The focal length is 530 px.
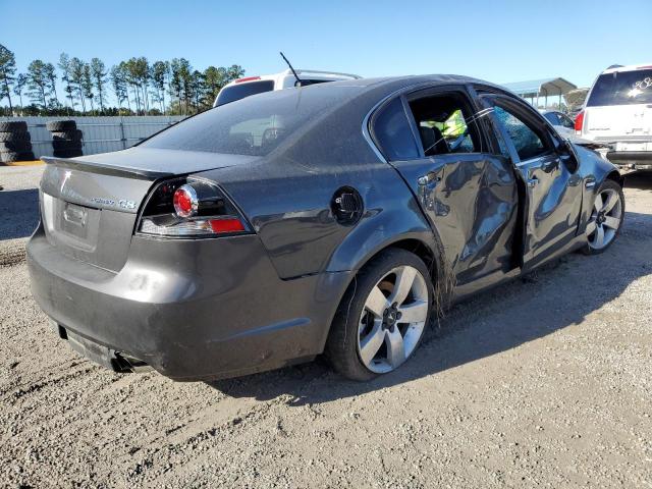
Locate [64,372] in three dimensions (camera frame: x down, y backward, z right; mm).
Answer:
(727, -3025, -1487)

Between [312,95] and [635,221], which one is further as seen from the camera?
[635,221]

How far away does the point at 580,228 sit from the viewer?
4.52 m

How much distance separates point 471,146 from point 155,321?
2.26m

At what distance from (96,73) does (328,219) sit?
8690cm

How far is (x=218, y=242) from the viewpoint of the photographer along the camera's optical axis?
215 centimetres

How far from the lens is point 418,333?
10.1 feet

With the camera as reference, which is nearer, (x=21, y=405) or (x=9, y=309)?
(x=21, y=405)

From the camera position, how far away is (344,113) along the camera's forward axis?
2.80 metres

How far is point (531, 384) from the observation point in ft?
9.40

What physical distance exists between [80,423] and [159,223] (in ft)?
3.69

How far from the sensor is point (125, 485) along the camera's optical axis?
213 cm

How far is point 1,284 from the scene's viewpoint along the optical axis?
455cm

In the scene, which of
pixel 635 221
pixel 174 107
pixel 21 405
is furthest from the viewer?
pixel 174 107

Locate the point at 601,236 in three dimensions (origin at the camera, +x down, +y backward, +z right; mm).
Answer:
(-74, -5180, 2685)

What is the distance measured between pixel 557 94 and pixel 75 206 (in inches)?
1352

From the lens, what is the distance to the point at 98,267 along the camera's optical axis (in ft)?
7.79

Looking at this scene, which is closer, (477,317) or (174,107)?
(477,317)

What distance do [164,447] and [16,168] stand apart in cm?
1664

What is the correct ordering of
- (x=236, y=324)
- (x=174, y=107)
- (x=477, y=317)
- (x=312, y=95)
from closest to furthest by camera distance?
(x=236, y=324) < (x=312, y=95) < (x=477, y=317) < (x=174, y=107)

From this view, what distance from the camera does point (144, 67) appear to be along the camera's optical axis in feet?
252

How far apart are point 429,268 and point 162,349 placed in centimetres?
162

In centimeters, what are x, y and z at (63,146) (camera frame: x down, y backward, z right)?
(-351, -1900, -937)
